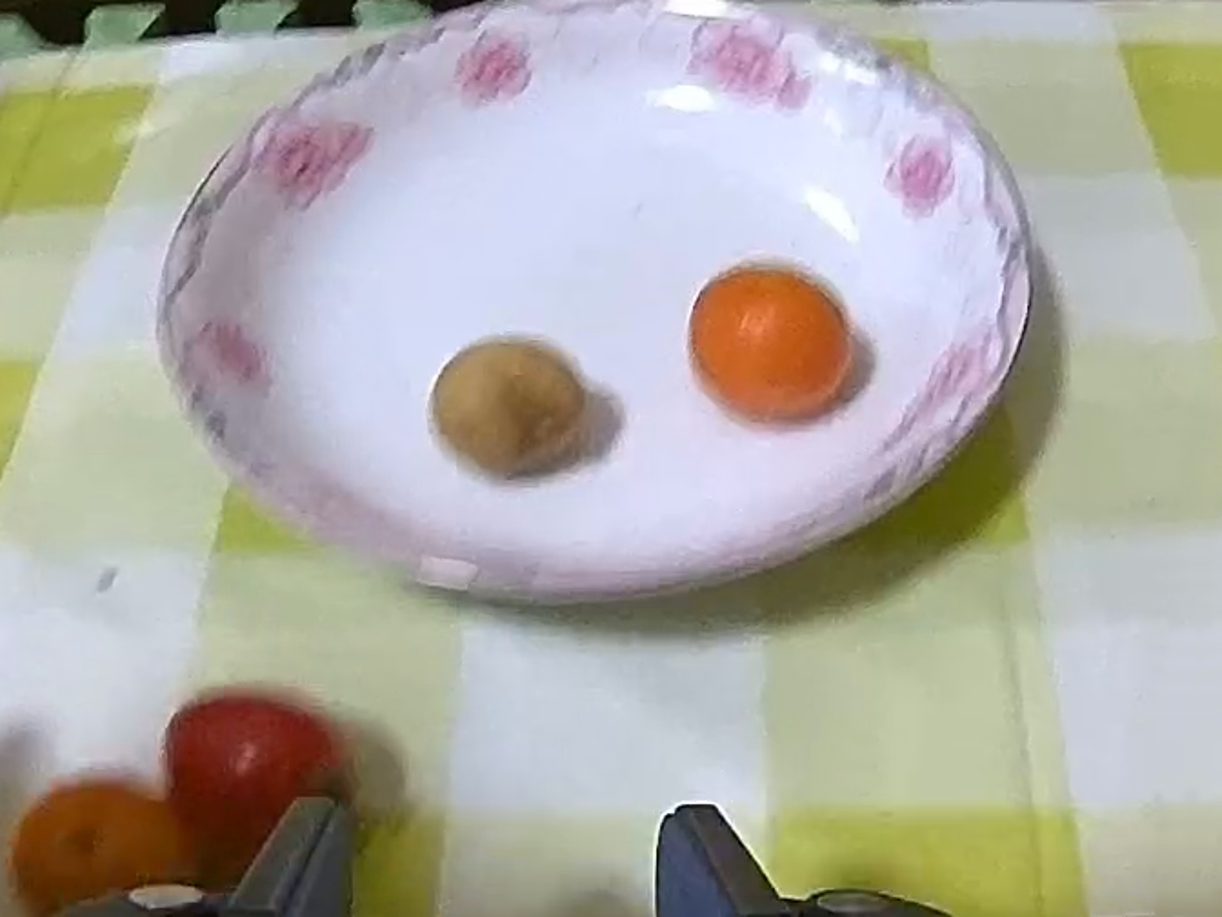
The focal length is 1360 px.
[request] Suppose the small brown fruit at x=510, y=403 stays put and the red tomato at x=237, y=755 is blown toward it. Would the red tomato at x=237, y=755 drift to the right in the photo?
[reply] yes
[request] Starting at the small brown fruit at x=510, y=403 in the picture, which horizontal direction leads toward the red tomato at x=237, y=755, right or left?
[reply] left
